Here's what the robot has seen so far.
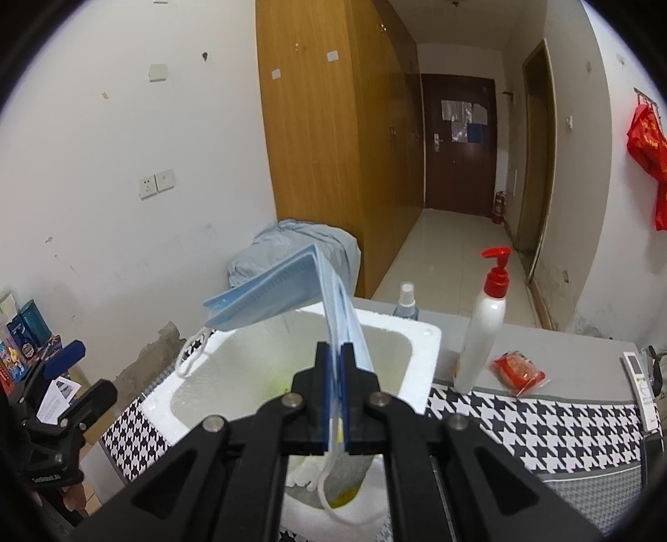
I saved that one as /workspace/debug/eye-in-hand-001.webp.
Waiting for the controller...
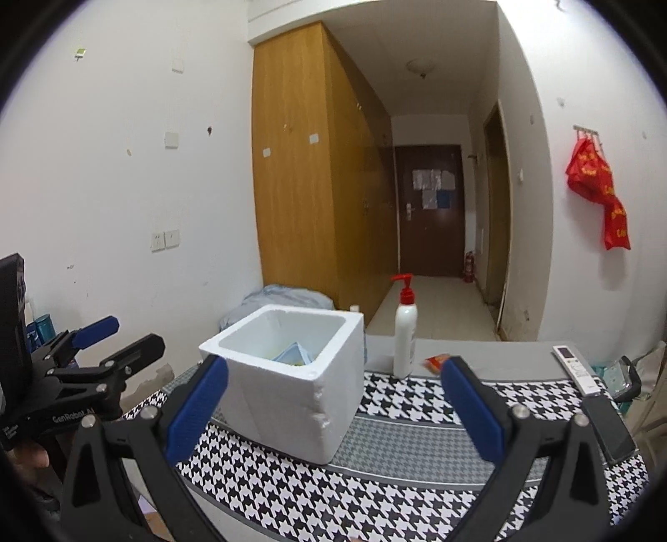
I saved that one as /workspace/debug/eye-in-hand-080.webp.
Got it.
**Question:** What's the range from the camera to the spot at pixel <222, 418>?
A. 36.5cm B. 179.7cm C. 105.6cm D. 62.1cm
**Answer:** A

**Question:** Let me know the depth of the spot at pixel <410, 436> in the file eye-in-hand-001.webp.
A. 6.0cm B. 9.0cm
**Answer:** A

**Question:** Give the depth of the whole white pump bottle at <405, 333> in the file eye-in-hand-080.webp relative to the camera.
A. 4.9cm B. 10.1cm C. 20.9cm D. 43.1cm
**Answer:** D

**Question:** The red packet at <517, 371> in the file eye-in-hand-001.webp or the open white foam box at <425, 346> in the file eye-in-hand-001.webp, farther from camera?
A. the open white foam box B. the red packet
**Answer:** B

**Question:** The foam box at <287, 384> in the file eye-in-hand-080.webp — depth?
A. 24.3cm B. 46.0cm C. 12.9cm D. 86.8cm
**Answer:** A

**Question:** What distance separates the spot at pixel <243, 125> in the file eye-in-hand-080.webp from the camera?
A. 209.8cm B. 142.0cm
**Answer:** B

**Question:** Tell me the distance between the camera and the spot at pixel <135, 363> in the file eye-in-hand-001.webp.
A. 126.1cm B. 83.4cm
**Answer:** B

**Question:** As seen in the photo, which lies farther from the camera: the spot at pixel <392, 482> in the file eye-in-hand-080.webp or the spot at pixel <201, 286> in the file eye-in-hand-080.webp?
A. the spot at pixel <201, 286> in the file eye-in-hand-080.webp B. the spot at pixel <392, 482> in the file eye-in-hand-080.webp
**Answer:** A

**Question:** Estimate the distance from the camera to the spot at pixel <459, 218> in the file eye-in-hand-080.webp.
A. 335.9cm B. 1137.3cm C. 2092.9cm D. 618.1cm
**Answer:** A

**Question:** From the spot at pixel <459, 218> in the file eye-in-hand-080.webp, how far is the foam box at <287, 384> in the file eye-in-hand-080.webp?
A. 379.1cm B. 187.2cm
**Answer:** A

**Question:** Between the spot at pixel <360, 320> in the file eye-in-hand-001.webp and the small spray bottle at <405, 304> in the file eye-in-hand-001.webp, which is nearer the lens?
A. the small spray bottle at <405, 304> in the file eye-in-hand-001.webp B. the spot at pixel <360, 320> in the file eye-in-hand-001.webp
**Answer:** B

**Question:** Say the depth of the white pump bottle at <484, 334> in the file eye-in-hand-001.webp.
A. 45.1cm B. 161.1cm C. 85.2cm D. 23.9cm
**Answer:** D

